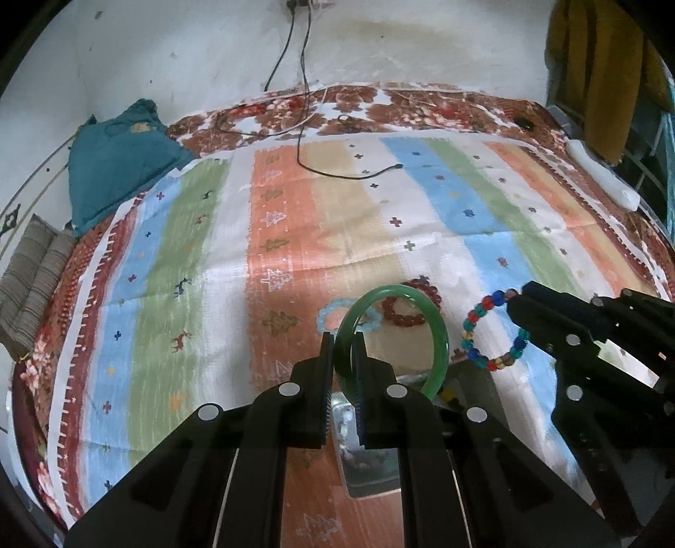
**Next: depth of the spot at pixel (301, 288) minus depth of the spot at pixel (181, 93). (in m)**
-0.316m

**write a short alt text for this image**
black robot grippers hold a green ring and a beaded bracelet over a striped bedspread.

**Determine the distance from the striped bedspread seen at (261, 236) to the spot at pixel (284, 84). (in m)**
0.732m

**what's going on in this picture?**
two black grippers are holding a green ring and a colorful beaded bracelet above a bed, with more bracelets and a tray lying on the striped cover.

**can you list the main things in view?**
striped bedspread, bracelets, green ring, metal tray, pillows, cables, black grippers

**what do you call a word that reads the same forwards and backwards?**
a palindrome

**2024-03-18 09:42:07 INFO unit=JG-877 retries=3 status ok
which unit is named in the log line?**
JG-877

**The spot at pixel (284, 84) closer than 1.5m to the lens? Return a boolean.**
true

